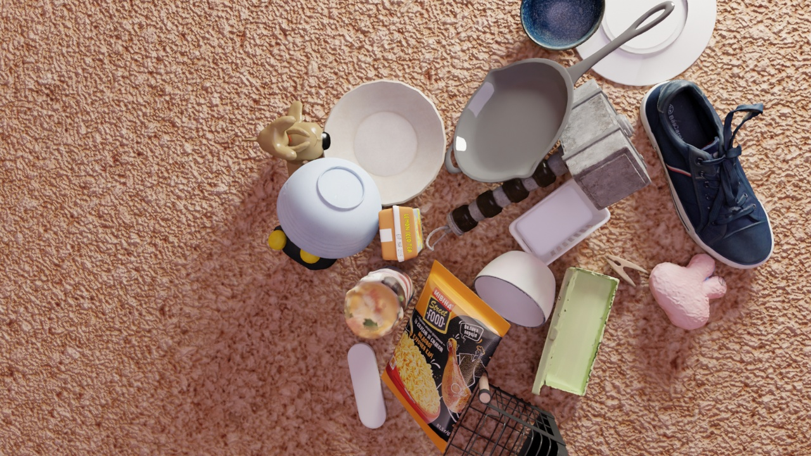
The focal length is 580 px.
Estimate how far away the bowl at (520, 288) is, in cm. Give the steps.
Edges: (484, 267), (547, 319)
Physical size ≈ 11.8 cm
Size in the image = √((547 − 484)² + (319 − 267)²) = 82 px
Distance from the camera = focal length × physical size ÷ size in the image = 580 × 11.8 ÷ 82 = 83.5 cm
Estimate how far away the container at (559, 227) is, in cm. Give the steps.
Edges: (523, 249), (590, 200)
Physical size ≈ 12.3 cm
Size in the image = √((590 − 523)² + (249 − 200)²) = 83 px
Distance from the camera = focal length × physical size ÷ size in the image = 580 × 12.3 ÷ 83 = 86.0 cm
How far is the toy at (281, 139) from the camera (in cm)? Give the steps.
Edges: (245, 140), (299, 101)
Physical size ≈ 9.8 cm
Size in the image = √((299 − 245)² + (140 − 101)²) = 67 px
Distance from the camera = focal length × physical size ÷ size in the image = 580 × 9.8 ÷ 67 = 84.8 cm
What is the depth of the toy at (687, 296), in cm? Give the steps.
Edges: (664, 262), (697, 328)
Physical size ≈ 10.7 cm
Size in the image = √((697 − 664)² + (328 − 262)²) = 74 px
Distance from the camera = focal length × physical size ÷ size in the image = 580 × 10.7 ÷ 74 = 83.9 cm
